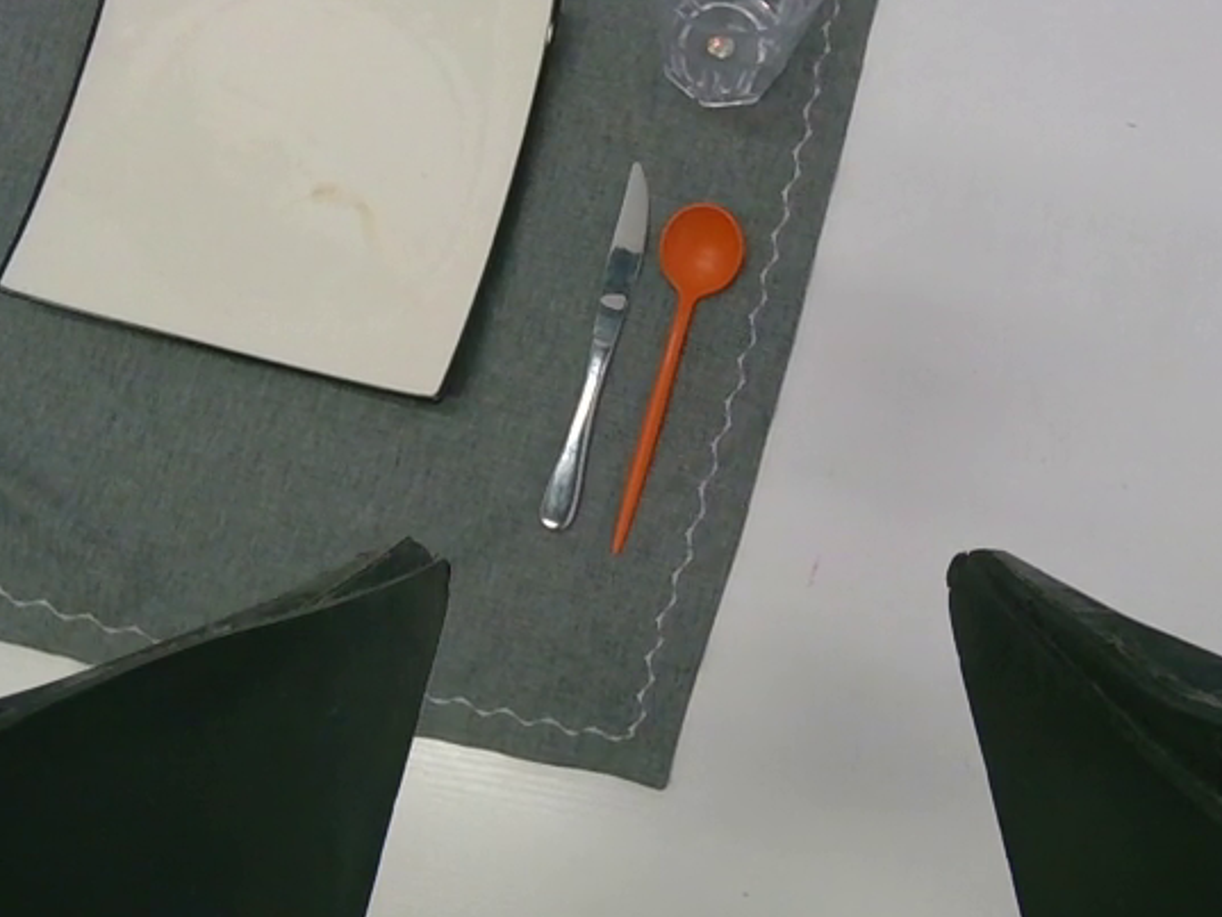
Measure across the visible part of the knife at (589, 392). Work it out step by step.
Physical size ≈ 18.2 cm
Opposite edges: (553, 529), (645, 179)
Apparent size = sqrt((645 - 553)^2 + (529 - 179)^2) = 362 px
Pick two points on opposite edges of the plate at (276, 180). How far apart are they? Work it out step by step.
Physical size ≈ 20.9 cm
Opposite edges: (79, 85), (505, 198)
Apparent size = sqrt((505 - 79)^2 + (198 - 85)^2) = 441 px
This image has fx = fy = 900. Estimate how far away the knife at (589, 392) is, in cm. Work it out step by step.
Depth = focal length * physical size / apparent size = 900 * 18.2 / 362 = 45.2 cm
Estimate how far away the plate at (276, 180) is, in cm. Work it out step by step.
Depth = focal length * physical size / apparent size = 900 * 20.9 / 441 = 42.7 cm
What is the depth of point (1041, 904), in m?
0.11
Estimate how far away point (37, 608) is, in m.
0.42
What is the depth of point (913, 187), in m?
0.47
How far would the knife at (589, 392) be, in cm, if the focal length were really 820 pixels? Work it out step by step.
Depth = focal length * physical size / apparent size = 820 * 18.2 / 362 = 41.2 cm
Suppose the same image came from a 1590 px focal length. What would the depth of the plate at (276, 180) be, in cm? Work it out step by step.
Depth = focal length * physical size / apparent size = 1590 * 20.9 / 441 = 75.4 cm
